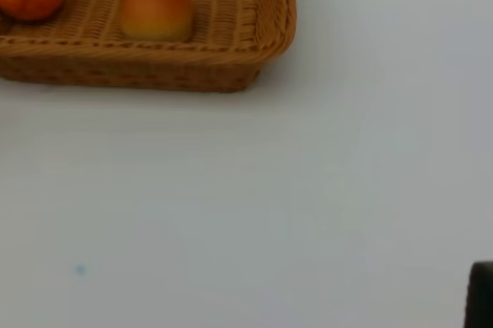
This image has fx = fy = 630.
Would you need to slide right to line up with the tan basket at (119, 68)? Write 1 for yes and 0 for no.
0

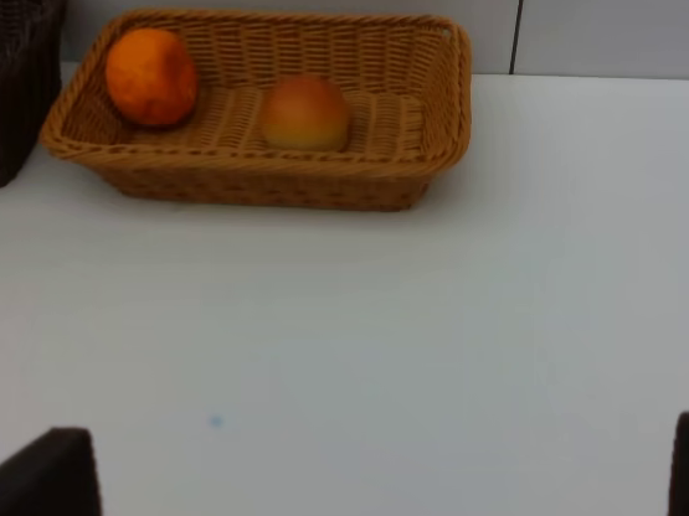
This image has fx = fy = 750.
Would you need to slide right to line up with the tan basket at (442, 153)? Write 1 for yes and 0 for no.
1

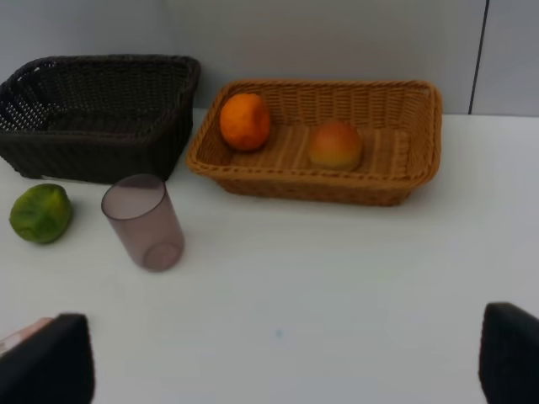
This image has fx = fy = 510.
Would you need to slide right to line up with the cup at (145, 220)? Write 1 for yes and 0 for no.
0

